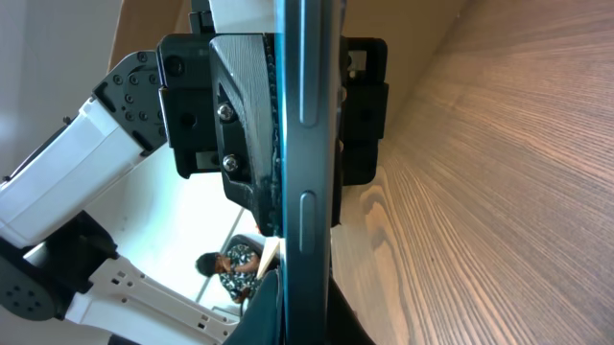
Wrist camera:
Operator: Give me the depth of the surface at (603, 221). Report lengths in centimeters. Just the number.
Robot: 22.9
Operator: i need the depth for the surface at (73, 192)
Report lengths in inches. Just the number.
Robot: 10.5
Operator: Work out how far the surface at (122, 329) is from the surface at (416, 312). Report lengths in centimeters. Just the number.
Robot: 33.7
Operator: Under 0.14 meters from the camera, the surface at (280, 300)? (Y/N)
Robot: Y.
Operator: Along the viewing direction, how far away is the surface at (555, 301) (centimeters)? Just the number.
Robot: 23.4
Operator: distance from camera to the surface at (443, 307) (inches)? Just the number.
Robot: 13.2
